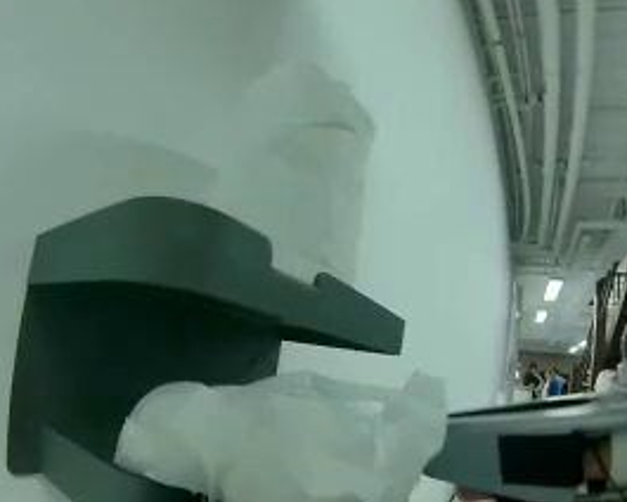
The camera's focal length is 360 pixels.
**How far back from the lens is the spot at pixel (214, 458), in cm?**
7.7 cm

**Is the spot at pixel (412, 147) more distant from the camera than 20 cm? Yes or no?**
Yes

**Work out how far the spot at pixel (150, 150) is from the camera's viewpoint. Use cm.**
16.1 cm

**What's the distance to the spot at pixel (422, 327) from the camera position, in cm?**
56.6 cm

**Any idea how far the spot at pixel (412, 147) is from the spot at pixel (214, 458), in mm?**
523 mm

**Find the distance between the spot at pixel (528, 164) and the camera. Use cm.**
224.4 cm

